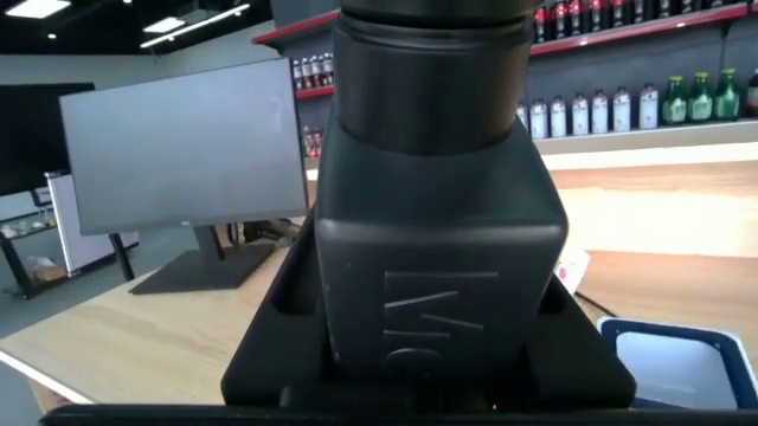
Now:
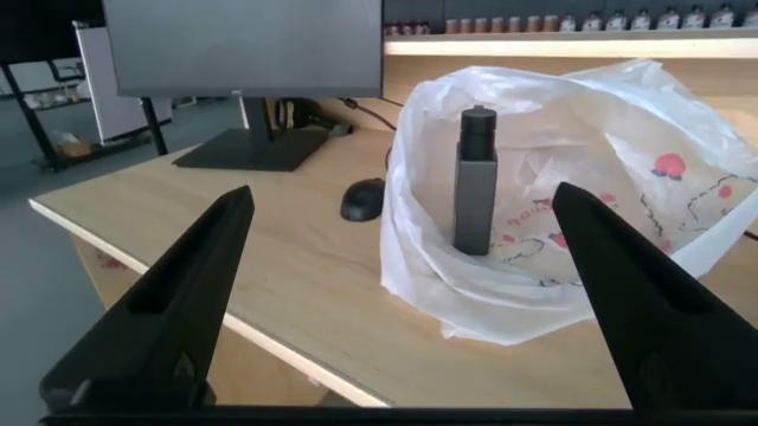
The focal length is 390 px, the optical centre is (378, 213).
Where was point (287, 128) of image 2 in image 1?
[239, 243]
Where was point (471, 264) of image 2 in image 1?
hidden
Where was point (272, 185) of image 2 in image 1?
[217, 303]
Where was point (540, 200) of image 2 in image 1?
hidden
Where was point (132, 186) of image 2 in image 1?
[88, 320]
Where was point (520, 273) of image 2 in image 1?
hidden
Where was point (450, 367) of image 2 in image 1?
out of view
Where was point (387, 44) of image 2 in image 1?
[307, 172]
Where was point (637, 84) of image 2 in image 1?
hidden
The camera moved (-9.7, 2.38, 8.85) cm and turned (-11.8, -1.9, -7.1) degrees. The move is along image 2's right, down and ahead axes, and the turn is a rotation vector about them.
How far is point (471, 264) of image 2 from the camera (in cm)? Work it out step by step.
Same point in image 1: hidden, so can't triangulate
Depth ≈ 33.5 cm
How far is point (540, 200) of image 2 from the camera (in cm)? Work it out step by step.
Same point in image 1: hidden, so can't triangulate
Depth ≈ 47.6 cm
